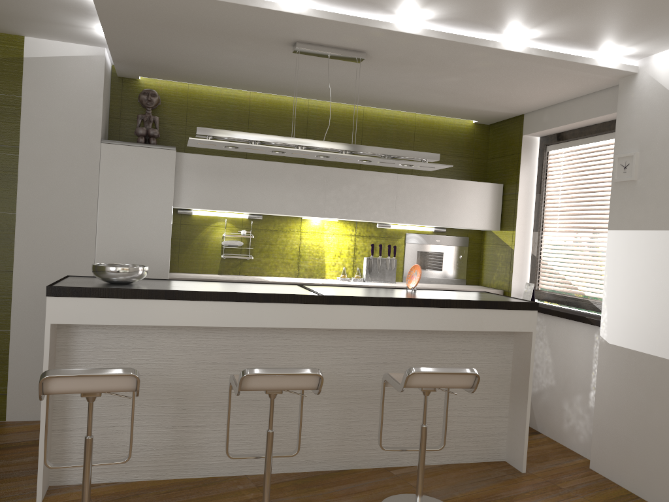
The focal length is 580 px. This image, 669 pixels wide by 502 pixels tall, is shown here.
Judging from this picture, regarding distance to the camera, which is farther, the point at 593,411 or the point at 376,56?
the point at 593,411

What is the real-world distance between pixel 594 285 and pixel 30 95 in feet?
14.5

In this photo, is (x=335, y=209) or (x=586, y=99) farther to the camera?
(x=335, y=209)

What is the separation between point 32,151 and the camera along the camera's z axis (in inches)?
163

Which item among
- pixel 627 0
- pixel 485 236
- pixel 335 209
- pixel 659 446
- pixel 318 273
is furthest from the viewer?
pixel 485 236

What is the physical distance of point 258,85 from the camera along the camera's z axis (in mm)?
4713

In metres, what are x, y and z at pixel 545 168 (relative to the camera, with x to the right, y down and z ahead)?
(1.87, -0.72, 5.11)

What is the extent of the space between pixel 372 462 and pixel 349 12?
2.76 metres

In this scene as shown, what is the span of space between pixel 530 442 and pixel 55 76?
175 inches

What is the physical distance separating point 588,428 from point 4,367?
4.22 m

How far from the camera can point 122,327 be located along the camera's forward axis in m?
3.29

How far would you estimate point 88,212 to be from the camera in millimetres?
4268

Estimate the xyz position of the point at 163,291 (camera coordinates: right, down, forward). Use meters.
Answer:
(-0.93, 0.22, 3.14)

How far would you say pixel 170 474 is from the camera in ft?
11.1

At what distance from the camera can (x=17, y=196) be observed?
13.6 feet

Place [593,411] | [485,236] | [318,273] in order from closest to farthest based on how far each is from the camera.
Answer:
[593,411]
[318,273]
[485,236]

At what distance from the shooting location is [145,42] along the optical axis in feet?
12.4

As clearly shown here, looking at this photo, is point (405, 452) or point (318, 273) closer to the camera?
point (405, 452)

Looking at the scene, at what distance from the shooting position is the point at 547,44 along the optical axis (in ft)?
11.8

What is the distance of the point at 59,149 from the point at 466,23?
2.93 metres

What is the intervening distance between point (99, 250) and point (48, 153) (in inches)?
30.5

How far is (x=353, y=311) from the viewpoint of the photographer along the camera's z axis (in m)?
3.45

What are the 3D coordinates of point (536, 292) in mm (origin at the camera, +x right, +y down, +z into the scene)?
(1775, 365, 5102)
